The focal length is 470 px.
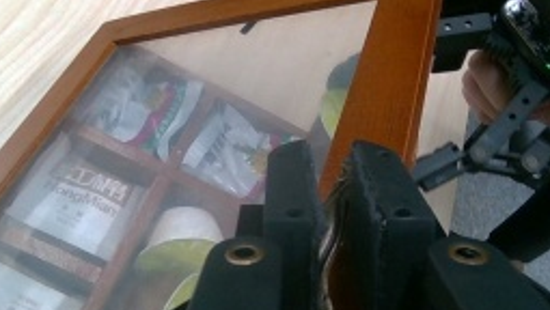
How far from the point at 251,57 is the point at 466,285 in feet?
0.544

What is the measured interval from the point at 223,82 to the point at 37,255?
10.9cm

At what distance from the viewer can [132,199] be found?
19.7 centimetres

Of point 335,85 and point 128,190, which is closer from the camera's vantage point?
point 335,85

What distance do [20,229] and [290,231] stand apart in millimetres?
179

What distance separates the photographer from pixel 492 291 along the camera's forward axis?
6.3 cm

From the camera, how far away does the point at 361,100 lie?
0.521ft

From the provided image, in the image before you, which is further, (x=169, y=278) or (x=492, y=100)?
(x=492, y=100)

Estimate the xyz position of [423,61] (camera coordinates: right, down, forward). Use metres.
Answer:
(0.050, -0.031, 0.154)

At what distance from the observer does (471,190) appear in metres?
1.301

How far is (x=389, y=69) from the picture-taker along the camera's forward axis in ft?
0.529

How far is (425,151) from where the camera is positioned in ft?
1.309

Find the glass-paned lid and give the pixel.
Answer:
(395, 54)

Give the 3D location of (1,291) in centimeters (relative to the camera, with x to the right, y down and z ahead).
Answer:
(-11.4, 5.7, 19.7)

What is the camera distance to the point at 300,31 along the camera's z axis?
0.207m

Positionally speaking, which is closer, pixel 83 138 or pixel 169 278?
pixel 169 278

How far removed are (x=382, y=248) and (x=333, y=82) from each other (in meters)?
0.110

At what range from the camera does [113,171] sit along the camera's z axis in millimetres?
212
